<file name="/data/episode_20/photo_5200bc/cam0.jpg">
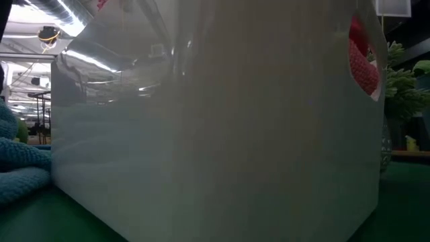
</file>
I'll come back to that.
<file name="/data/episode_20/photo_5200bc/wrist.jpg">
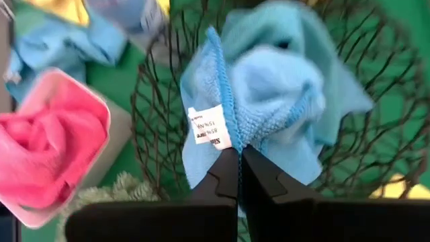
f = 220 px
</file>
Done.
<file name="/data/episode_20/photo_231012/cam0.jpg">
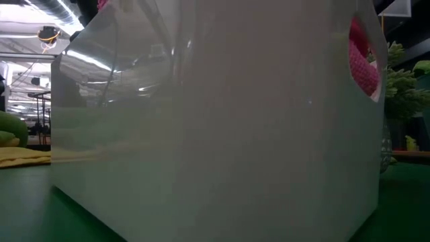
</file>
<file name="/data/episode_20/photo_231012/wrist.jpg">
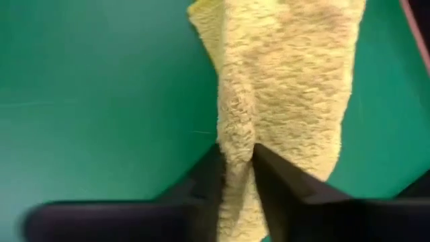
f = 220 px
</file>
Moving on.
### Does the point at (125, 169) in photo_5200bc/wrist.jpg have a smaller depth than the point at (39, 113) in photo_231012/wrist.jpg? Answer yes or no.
no

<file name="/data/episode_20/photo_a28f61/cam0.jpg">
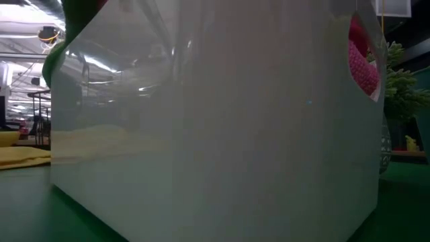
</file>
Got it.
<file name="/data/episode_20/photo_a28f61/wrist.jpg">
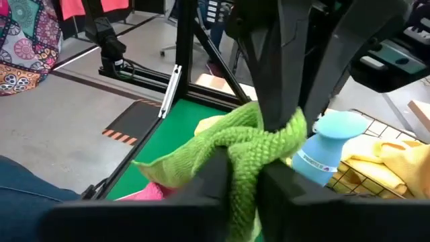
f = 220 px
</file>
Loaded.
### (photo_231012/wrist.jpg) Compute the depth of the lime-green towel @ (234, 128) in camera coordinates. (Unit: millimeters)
96 mm

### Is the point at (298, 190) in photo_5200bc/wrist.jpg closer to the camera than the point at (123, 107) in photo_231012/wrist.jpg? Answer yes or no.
yes

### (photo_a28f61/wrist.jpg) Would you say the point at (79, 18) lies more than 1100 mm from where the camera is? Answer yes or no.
yes

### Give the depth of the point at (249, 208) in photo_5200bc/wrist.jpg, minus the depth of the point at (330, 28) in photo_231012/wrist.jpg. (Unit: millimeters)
-29 mm

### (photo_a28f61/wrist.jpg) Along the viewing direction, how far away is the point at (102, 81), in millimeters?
2162 mm

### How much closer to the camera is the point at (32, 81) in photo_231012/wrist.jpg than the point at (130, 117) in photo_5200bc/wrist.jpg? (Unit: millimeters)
237 mm

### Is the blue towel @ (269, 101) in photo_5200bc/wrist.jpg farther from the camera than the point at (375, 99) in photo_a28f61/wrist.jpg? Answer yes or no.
no

